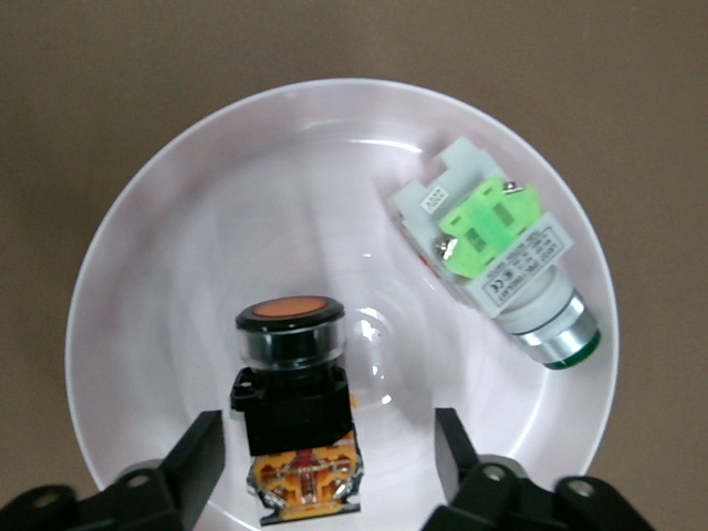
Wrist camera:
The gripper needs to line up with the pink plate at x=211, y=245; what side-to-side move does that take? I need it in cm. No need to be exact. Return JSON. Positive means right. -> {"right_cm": -4}
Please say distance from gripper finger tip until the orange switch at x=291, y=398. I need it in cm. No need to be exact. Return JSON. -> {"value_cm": 4}
